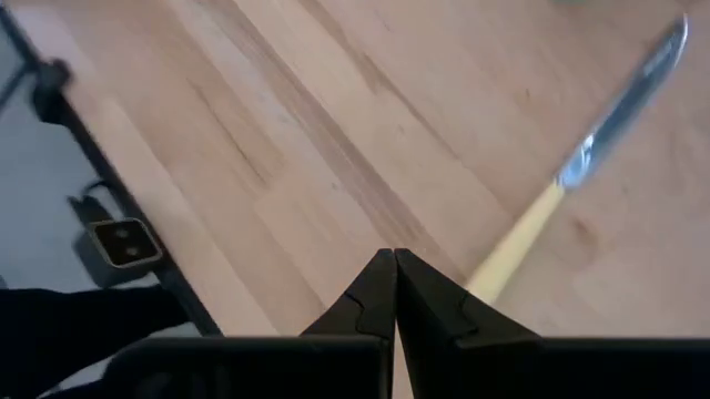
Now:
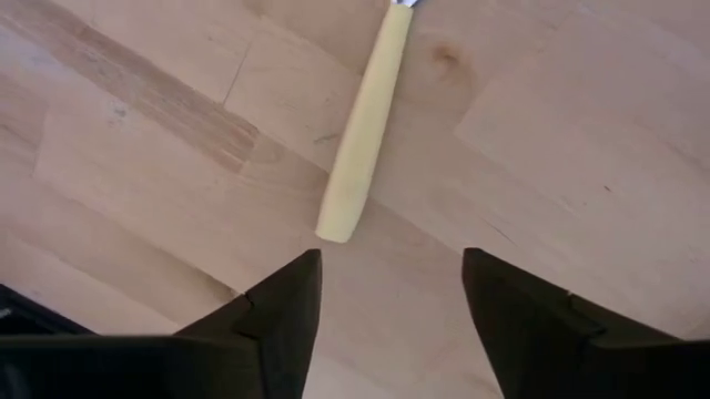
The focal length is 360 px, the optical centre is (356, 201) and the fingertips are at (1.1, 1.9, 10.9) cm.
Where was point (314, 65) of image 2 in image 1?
[483, 203]
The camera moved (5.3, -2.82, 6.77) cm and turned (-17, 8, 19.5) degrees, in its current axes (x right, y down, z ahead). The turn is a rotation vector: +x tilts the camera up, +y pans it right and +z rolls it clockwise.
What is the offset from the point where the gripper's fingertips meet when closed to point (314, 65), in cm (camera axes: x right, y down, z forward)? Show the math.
Match in image 1: (483, 203)
Lens distortion: small
Without the rotation = (483, 203) rotated by (17, -8, -19.5) degrees = (410, 61)
Parallax in x = 410 - 314 = 96 px
Pixels from centre = 410 - 356 = 54 px
Depth = (focal length * move right - pixels from centre * move ahead) / parallax = (360 * 5.3 - 54 * 6.77) / 96 = (1908 - 365.58) / 96 = 1542.42 / 96 = 16.1 cm
Right of the camera = (x - centre x) * depth / focal length = (314 - 356) * 16.1 / 360 = -1.9 cm
Down from the camera = (y - centre y) * depth / focal length = (65 - 201) * 16.1 / 360 = -6.1 cm
From the fingertips = (right, down, depth) - fingertips = (-1.9, -6.1, 16.1) - (1.1, 1.9, 10.9) = (-3.0, -8.0, 5.2) cm
Between the fingers? no
